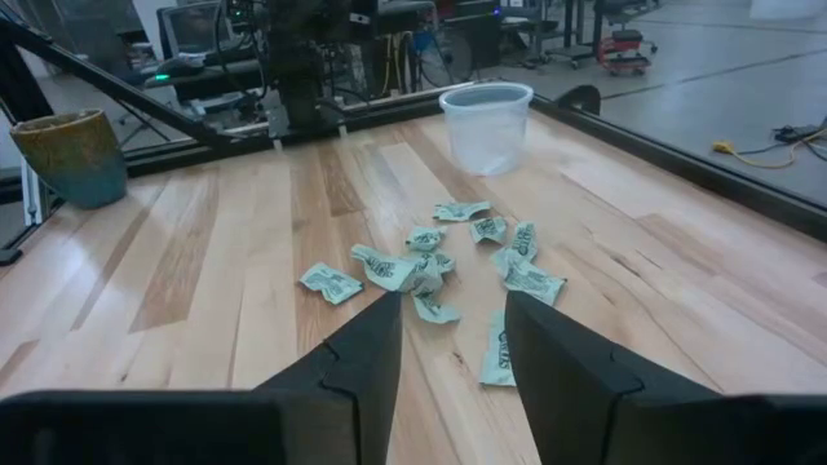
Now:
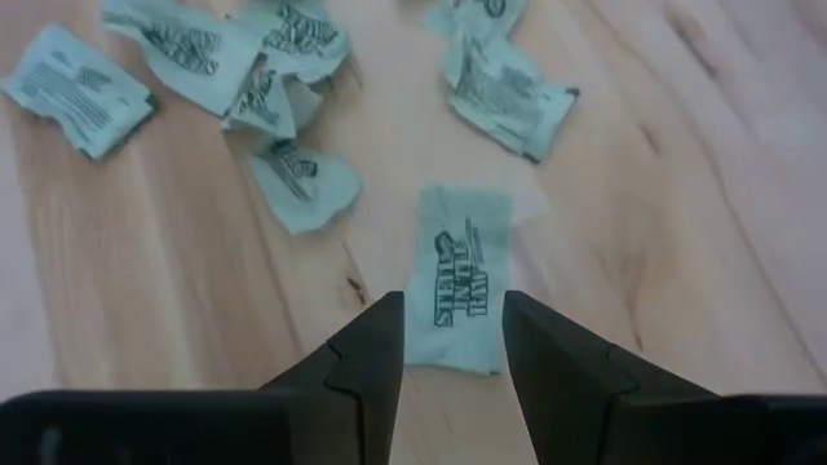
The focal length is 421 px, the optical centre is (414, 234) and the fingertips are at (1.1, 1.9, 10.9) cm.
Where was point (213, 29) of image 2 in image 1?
[392, 261]
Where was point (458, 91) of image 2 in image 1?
[506, 280]
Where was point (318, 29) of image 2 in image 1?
[441, 259]
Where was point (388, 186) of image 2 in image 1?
[474, 317]
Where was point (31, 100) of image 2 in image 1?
[310, 284]
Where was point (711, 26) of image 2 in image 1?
[633, 259]
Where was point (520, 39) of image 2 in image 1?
[536, 262]
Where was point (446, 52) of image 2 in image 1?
[501, 267]
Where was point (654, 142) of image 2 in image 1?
[611, 300]
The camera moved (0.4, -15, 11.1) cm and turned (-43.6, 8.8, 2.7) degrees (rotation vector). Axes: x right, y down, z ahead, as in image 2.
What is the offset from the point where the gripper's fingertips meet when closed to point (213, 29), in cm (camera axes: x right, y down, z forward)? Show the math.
Match in image 1: (392, 261)
Lens distortion: small
Without the rotation = (392, 261) rotated by (43.6, -8.8, -2.7) degrees = (297, -120)
Shift in y = -120 - 29 = -149 px
Pixels from centre = -120 - 234 = -354 px
Depth = (focal length * move down - pixels from centre * move ahead) / shift = (421 * (-15) - (-354) * 11.1) / (-149) = (-6315 - (-3929.4)) / (-149) = -2385.6 / (-149) = 16.0 cm
Right of the camera = (x - centre x) * depth / focal length = (213 - 414) * 16.0 / 421 = -7.6 cm
Down from the camera = (y - centre y) * depth / focal length = (29 - 234) * 16.0 / 421 = -7.8 cm
Offset = (right, down, depth) - fingertips = (-7.6, -7.8, 16.0) - (1.1, 1.9, 10.9) = (-8.7, -9.7, 5.1) cm
Would the fingertips close on that exact spot? no
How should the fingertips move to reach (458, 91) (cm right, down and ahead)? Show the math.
Match in image 1: (506, 280)
Lens distortion: small
Without the rotation = (506, 280) rotated by (43.6, -8.8, -2.7) degrees = (444, -89)
Shift in y = -89 - 91 = -180 px
Pixels from centre = -89 - 234 = -323 px
Depth = (focal length * move down - pixels from centre * move ahead) / shift = (421 * (-15) - (-323) * 11.1) / (-180) = (-6315 - (-3585.3)) / (-180) = -2729.7 / (-180) = 15.2 cm
Right of the camera = (x - centre x) * depth / focal length = (458 - 414) * 15.2 / 421 = 1.6 cm
Down from the camera = (y - centre y) * depth / focal length = (91 - 234) * 15.2 / 421 = -5.2 cm
Offset = (right, down, depth) - fingertips = (1.6, -5.2, 15.2) - (1.1, 1.9, 10.9) = (0.5, -7.1, 4.3) cm
Would the fingertips close on that exact spot? no
